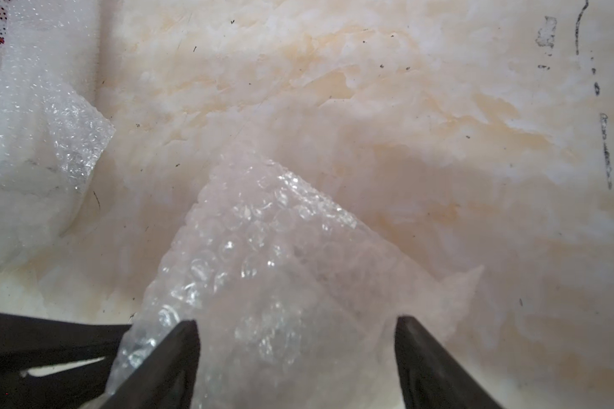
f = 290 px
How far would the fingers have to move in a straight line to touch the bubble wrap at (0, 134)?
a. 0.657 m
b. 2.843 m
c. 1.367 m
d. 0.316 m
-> d
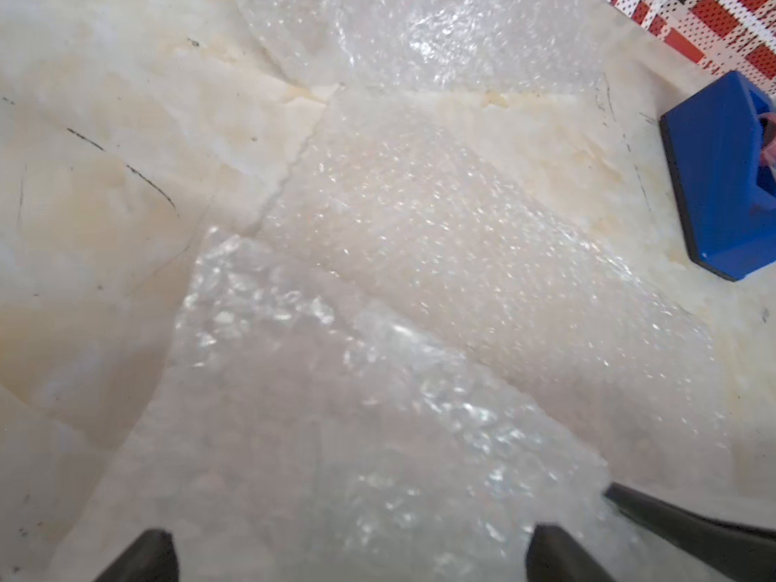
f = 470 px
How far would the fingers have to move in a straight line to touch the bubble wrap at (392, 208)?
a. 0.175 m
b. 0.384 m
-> a
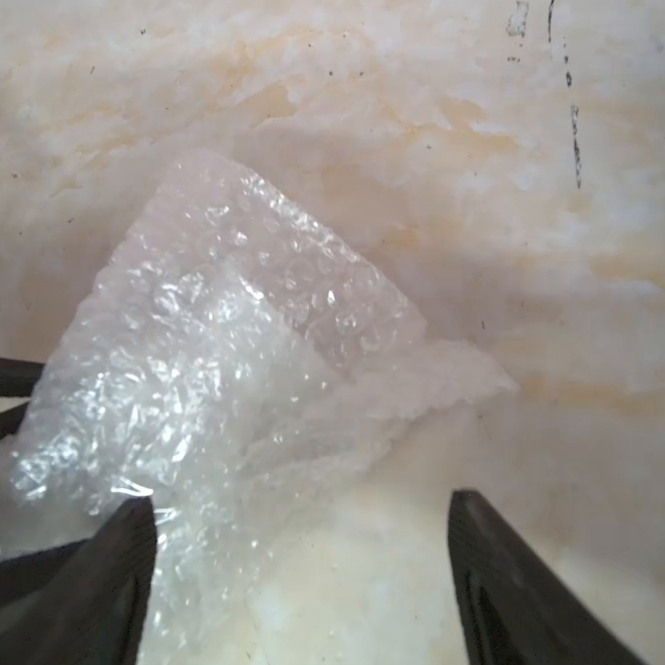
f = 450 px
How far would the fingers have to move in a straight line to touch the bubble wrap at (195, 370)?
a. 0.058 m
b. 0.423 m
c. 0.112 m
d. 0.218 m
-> a
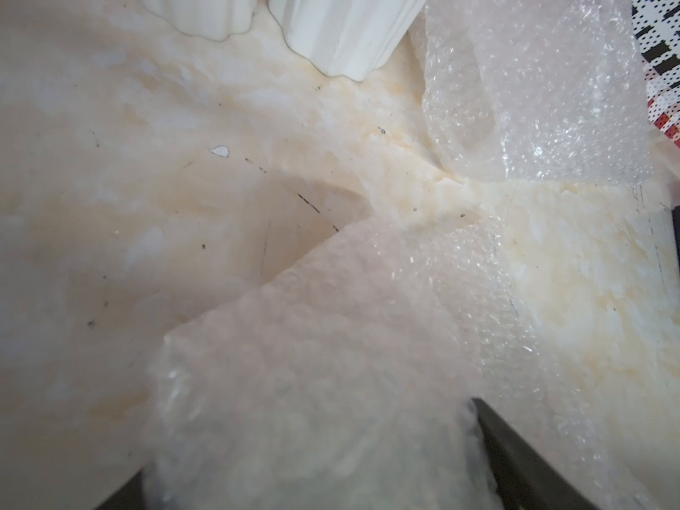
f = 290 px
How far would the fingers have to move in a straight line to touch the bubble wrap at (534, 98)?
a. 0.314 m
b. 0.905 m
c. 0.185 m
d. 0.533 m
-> c
